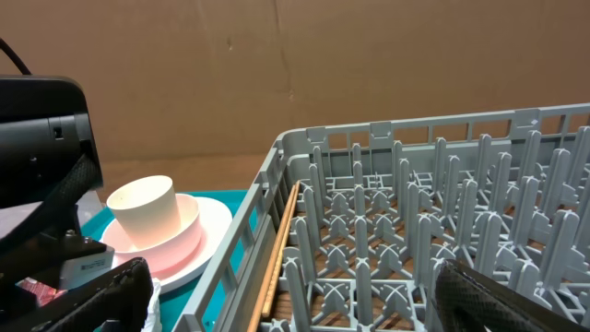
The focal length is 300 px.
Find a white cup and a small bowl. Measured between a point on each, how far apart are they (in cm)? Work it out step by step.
White cup: at (142, 206), depth ≈ 33.4 cm
Small bowl: at (164, 254), depth ≈ 33.8 cm
Difference across the image ≈ 6.0 cm
Depth difference = 33.8 − 33.4 = 0.4 cm
Total distance = √(difference across the image² + depth difference²) = √(6.0² + 0.4²) = 6.0 cm
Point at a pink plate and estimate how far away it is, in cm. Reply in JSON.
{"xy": [187, 270], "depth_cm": 33.6}
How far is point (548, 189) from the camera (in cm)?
32.6
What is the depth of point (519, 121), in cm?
39.5
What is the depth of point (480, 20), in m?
0.475
